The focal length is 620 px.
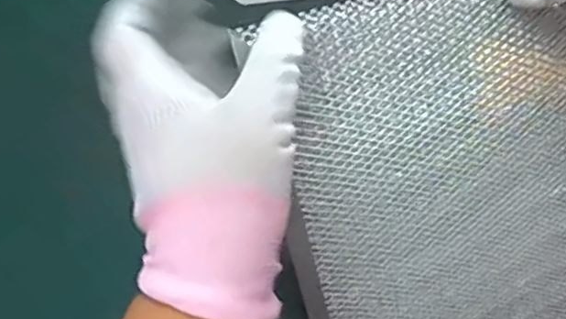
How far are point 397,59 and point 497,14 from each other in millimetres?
60

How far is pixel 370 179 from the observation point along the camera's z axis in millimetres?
348

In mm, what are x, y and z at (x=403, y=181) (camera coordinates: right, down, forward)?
(70, 13, 353)

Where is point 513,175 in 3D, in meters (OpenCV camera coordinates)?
(0.143, 0.010, 0.368)

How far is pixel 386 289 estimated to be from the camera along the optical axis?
1.259 ft

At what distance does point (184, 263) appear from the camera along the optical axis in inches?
10.24

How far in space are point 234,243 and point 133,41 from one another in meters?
0.098

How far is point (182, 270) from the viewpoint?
0.259 m

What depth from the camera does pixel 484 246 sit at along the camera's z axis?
0.386 metres

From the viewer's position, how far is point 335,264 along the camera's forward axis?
365 millimetres

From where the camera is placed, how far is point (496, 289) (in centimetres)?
40.4

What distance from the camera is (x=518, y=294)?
1.339 ft

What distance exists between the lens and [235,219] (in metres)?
0.262

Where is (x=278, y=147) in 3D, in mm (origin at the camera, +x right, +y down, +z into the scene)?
(0, -5, 268)

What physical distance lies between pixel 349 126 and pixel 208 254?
0.109 m
